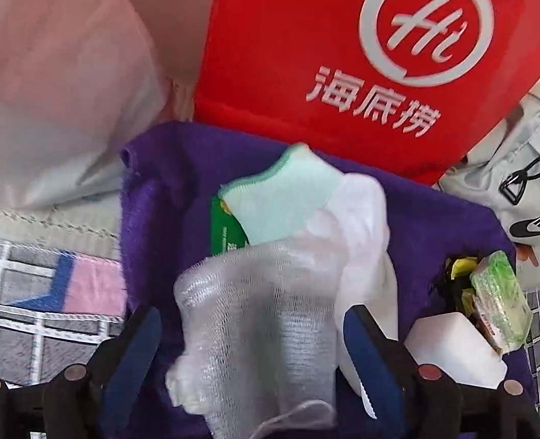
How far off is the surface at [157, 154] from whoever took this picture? Around 16.8 cm
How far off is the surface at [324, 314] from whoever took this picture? Around 14.9 cm
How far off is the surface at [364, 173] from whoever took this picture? Around 23.4 cm
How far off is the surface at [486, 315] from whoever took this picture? Around 18.4 cm
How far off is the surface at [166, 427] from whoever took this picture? Around 13.1 cm
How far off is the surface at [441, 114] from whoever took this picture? Around 19.0 cm
